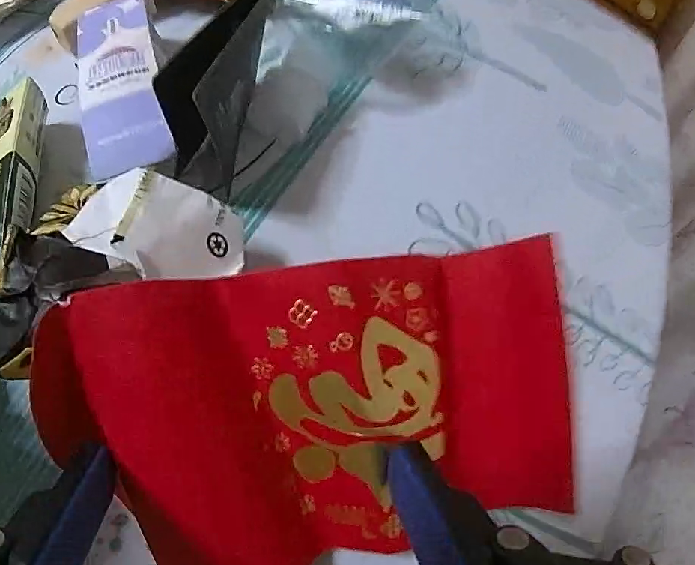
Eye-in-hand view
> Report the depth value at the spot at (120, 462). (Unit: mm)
100
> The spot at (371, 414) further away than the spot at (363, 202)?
no
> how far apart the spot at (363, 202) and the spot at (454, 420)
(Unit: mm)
97
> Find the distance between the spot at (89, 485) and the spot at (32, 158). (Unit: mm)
139
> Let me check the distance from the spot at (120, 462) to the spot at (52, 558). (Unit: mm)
41
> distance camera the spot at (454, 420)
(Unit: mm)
145
